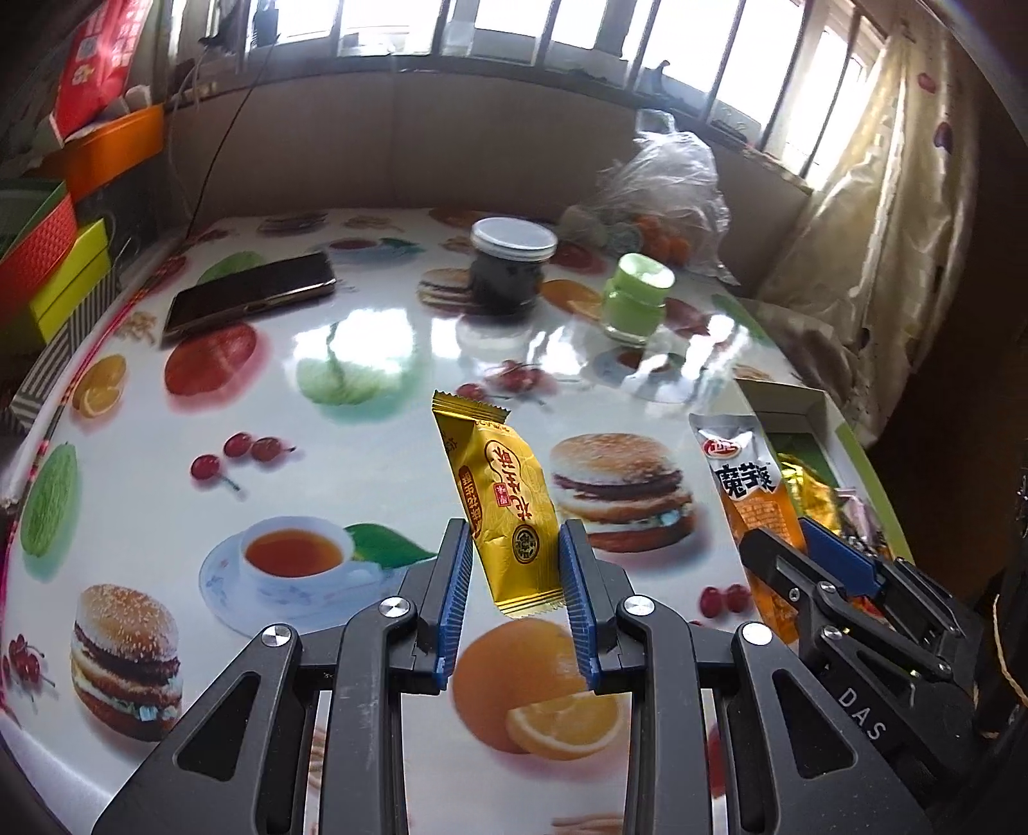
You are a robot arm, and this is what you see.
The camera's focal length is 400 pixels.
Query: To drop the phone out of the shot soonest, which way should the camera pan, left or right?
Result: right
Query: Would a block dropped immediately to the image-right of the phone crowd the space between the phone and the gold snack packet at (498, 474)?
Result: yes
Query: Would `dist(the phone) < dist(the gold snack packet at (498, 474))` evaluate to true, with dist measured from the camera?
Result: no
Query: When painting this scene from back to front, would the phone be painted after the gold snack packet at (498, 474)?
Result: no
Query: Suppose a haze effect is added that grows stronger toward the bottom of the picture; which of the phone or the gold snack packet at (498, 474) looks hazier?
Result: the gold snack packet
